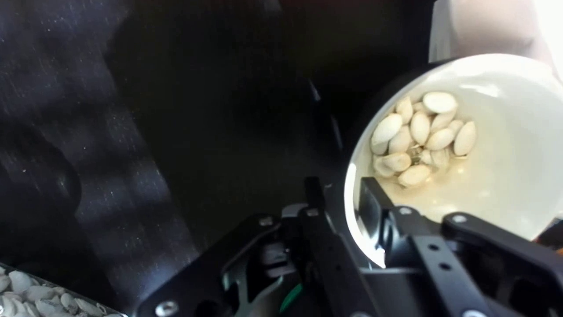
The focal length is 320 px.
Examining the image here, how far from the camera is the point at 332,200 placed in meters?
0.220

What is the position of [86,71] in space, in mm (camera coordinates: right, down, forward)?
(-109, -49, 179)

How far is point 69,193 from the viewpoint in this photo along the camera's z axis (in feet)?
0.675

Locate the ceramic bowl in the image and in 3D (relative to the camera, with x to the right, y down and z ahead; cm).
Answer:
[506, 171], at (11.5, 0.6, 16.7)

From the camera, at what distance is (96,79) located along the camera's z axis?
0.181 m

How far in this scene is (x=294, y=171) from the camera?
215 mm

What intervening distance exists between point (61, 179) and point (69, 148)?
0.022 meters

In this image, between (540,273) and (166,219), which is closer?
(540,273)

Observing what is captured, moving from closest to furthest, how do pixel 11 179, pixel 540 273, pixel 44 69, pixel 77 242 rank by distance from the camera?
pixel 540 273
pixel 44 69
pixel 11 179
pixel 77 242

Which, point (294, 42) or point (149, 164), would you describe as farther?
point (149, 164)

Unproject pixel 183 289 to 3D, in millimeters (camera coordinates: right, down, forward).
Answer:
(-27, 35, 87)

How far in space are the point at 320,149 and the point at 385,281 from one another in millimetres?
125

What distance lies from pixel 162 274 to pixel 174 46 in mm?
161

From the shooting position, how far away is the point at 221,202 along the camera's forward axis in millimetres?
219

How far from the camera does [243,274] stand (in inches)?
3.96

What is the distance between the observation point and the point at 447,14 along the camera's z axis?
5.70 inches

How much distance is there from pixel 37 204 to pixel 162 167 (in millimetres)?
84

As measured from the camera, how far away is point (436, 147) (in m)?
0.178
